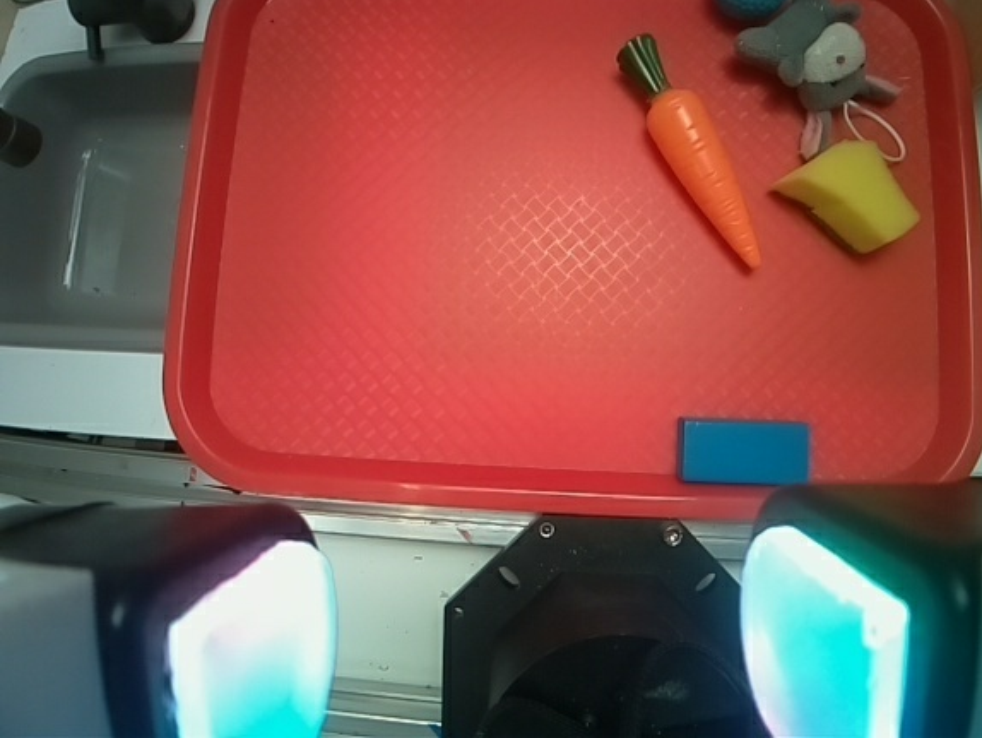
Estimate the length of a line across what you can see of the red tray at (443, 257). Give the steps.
Real size ≈ 41.3 cm
Edge pixels: (182, 206), (981, 240)
Size in the image = √((981 - 182)² + (240 - 206)²) = 800 px
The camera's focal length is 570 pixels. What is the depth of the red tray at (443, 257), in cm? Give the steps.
Distance from the camera = focal length · real size / size in the image = 570 · 41.3 / 800 = 29.4 cm
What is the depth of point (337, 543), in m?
0.287
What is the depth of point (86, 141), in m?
0.322
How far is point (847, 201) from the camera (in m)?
0.258
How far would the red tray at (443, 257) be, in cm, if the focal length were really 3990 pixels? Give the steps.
Distance from the camera = focal length · real size / size in the image = 3990 · 41.3 / 800 = 206.0 cm
